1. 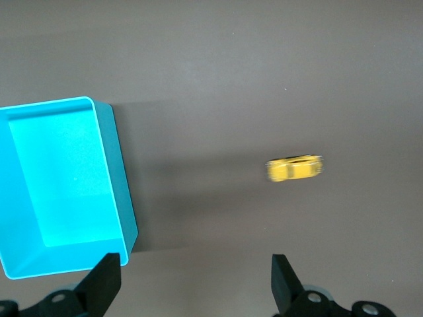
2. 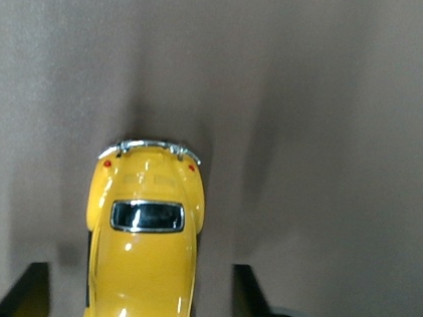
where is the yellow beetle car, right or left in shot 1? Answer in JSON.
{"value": "right"}

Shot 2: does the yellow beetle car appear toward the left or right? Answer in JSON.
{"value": "left"}

